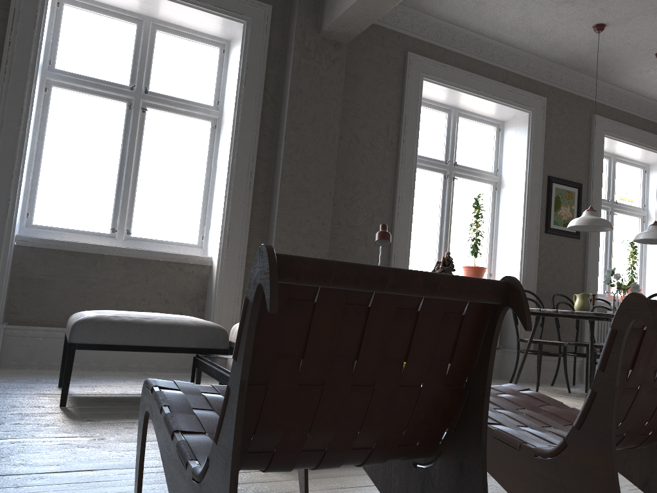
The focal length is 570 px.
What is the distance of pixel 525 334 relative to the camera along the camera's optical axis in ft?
18.8

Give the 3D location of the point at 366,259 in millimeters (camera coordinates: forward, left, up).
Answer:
(4950, -119, -115)

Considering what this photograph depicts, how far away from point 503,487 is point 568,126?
17.9 feet

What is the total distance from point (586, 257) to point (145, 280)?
15.0 feet

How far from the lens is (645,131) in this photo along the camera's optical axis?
6.85 meters

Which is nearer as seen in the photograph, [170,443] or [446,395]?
[446,395]

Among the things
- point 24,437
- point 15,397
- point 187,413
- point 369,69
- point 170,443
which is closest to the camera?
point 170,443

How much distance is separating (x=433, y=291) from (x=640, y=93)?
21.7 ft

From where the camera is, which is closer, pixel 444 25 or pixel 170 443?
pixel 170 443

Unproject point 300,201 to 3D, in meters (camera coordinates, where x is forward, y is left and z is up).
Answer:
(4.47, 0.41, 0.36)

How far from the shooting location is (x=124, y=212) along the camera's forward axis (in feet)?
14.4

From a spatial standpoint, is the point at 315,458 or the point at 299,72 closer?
the point at 315,458

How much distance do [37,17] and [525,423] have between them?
395 cm

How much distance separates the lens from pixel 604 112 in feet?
21.4

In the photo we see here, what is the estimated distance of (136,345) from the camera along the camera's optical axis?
301 cm

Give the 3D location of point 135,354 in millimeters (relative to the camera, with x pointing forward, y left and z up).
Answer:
(4217, 1617, -797)

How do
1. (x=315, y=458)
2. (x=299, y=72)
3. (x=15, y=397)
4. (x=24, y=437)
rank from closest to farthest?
(x=315, y=458), (x=24, y=437), (x=15, y=397), (x=299, y=72)

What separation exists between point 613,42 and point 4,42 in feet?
16.6

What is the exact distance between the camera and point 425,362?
1076 mm

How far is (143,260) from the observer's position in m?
4.29

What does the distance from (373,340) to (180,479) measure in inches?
19.1

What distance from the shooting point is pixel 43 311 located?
3.96 meters

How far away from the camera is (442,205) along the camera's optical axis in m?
5.85
